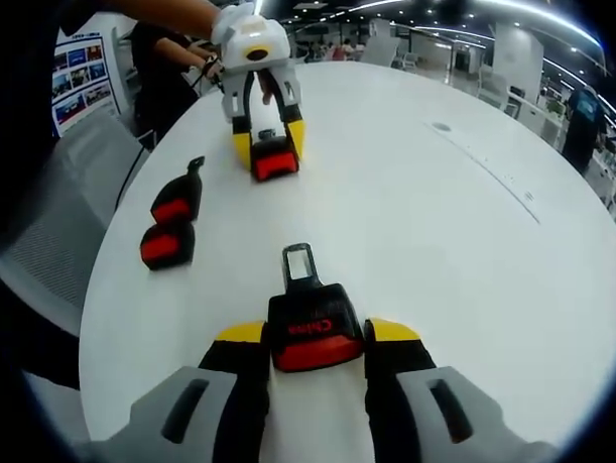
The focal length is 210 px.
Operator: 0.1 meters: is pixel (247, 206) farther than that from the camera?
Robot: yes
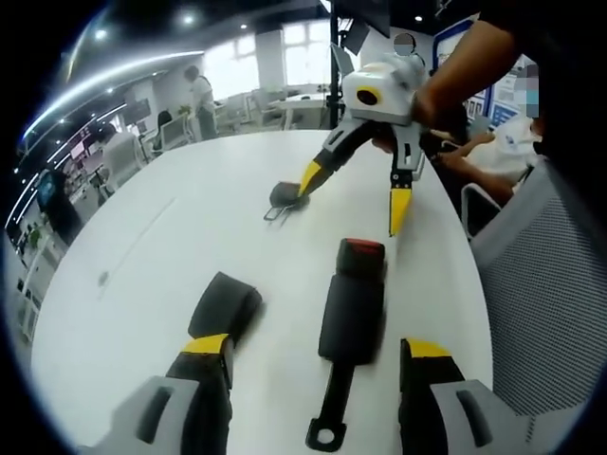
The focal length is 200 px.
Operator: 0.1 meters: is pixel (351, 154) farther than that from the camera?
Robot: yes
